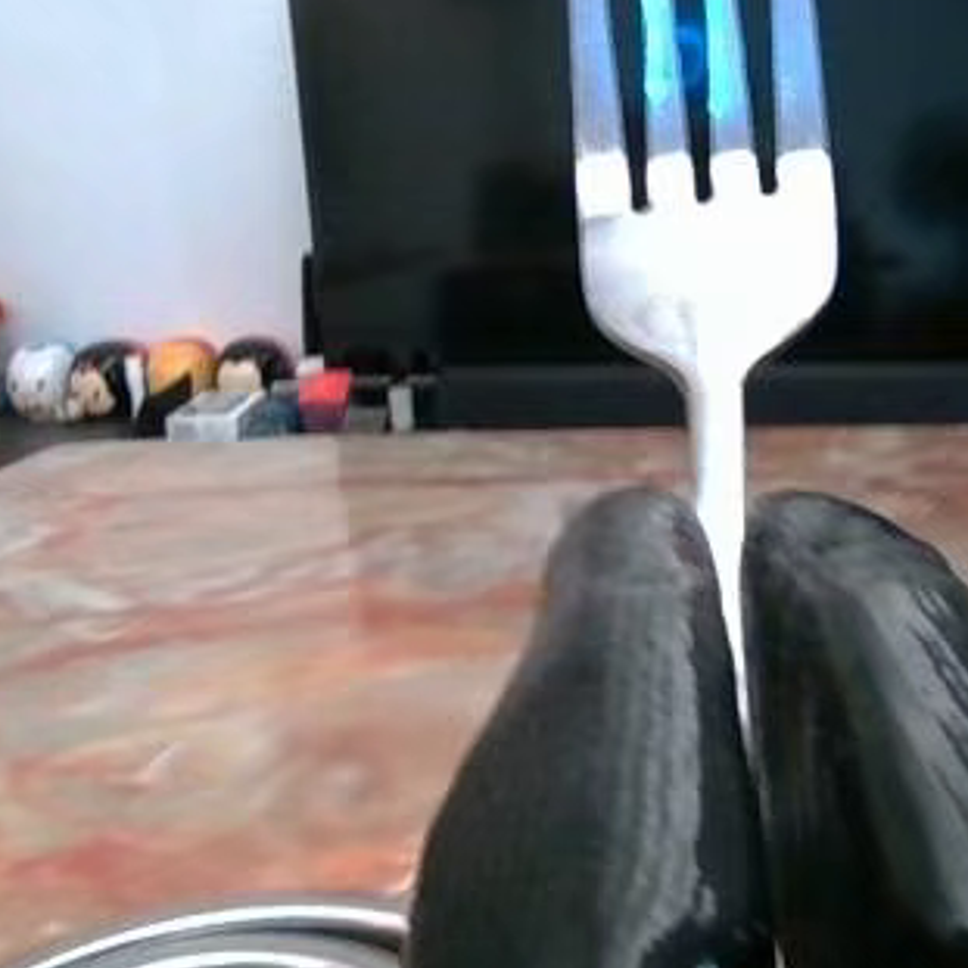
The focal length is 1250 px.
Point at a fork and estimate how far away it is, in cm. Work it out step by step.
Location: (695, 284)
Edge pixels: (587, 287), (836, 276)
Span in pixels = √((836 - 587)² + (287 - 276)²) = 249 px
True span ≈ 2.4 cm
Depth = focal length · true span / span in pixels = 1250 · 2.4 / 249 = 12.0 cm
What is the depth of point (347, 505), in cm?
78.0
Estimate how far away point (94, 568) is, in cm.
69.2
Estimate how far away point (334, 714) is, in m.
0.493
